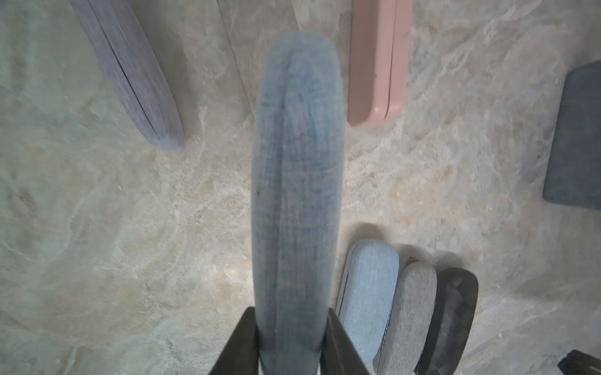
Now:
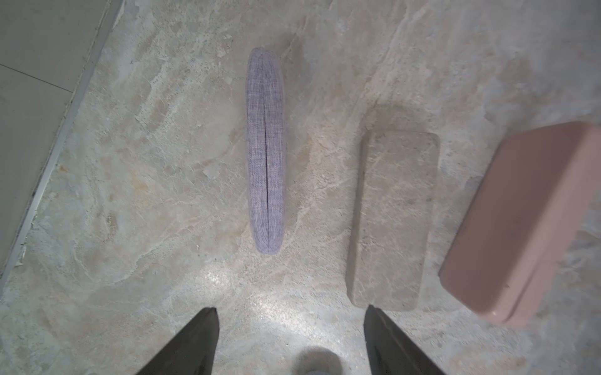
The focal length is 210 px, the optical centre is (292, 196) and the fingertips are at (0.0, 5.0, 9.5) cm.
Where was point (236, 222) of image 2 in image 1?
[145, 148]
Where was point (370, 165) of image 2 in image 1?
[229, 27]
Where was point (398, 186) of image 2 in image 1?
[263, 36]
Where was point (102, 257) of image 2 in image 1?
[35, 237]
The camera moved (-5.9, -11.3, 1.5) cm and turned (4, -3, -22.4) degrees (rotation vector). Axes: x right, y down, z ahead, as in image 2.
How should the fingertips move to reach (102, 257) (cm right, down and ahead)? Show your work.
In image 1: (35, 237)
Lens distortion: small
With the camera's turn undone = (35, 237) rotated by (-4, 3, 22.4) degrees = (62, 155)
Parallax in y = 155 - 257 = -102 px
Pixels from centre = 155 - 196 = -41 px
Depth = (focal length * move down - pixels from centre * move ahead) / parallax = (210 * (-11.3) - (-41) * 1.5) / (-102) = (-2373 - (-61.5)) / (-102) = -2311.5 / (-102) = 22.7 cm
Right of the camera: about -20.5 cm
Down from the camera: about 6.1 cm
From the fingertips = (right, down, depth) - fingertips = (-20.5, 6.1, 22.7) - (0.0, 5.0, 9.5) = (-20.5, 1.1, 13.2) cm
Would the fingertips close on that exact spot? no
